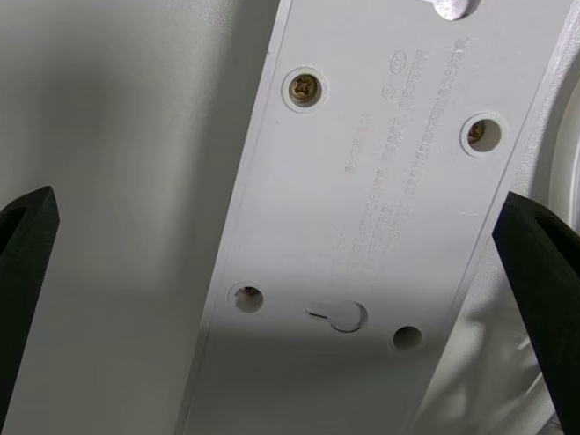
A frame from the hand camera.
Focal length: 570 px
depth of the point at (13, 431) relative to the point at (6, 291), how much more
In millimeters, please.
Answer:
81 millimetres
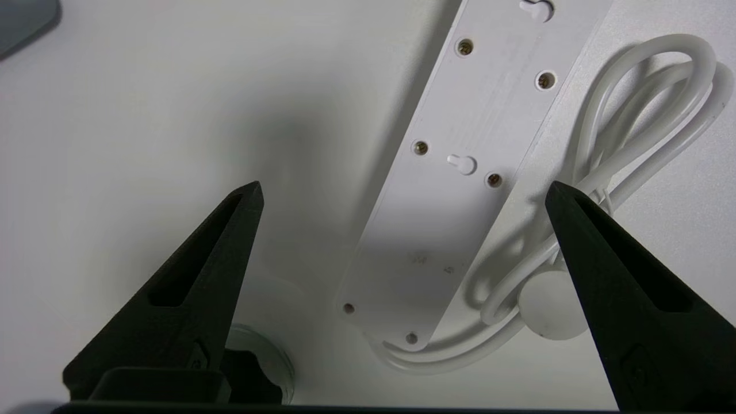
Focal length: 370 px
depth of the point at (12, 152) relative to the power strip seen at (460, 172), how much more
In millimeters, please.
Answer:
93 millimetres
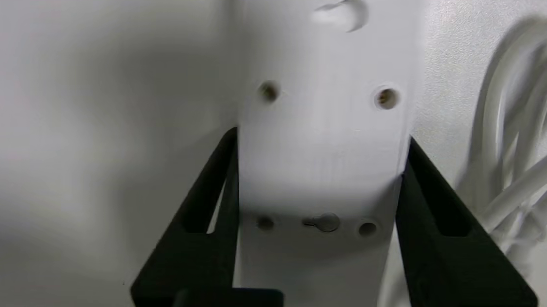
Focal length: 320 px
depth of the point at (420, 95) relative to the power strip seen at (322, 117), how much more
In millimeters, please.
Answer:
22 millimetres
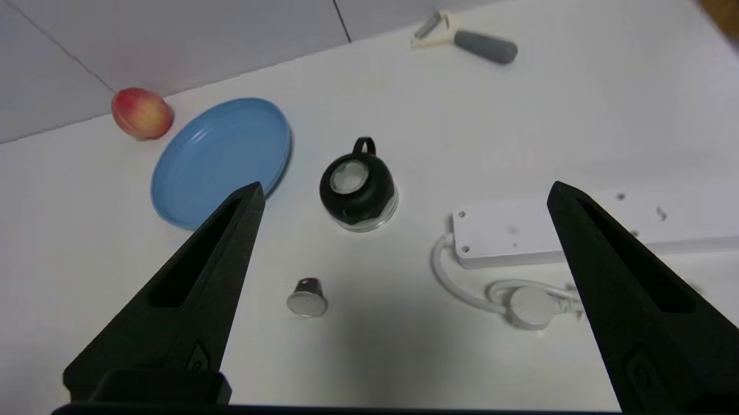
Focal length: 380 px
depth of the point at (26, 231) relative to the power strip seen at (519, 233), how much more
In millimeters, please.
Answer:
257 millimetres
